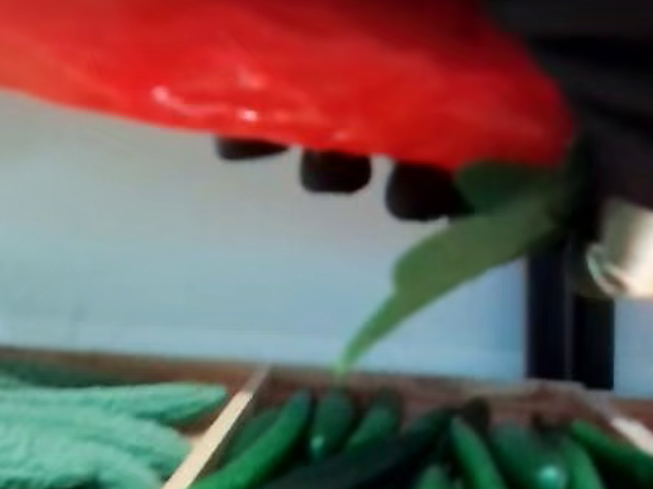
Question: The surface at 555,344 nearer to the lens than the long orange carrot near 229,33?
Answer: No

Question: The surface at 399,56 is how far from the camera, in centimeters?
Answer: 7.0 cm

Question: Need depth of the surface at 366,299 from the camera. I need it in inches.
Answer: 21.8 in

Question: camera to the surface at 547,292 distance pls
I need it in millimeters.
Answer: 516 mm

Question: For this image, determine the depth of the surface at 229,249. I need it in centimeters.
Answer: 58.0 cm

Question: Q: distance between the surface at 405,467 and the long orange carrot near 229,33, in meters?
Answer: 0.251 m

